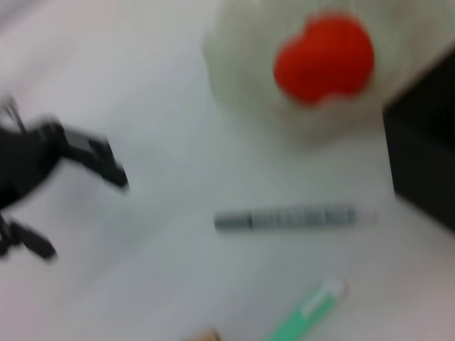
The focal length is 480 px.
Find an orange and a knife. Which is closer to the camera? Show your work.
Orange: pixel (325, 57), depth ≈ 39.7 cm
Knife: pixel (291, 337), depth ≈ 34.2 cm
Depths: 34.2 < 39.7
Closer to the camera: knife
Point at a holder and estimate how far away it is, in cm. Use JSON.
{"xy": [442, 174], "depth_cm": 28.9}
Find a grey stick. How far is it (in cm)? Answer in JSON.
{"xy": [286, 218], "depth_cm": 40.0}
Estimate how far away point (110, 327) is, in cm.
40.1
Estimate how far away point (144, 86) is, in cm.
56.1
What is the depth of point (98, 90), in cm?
58.5
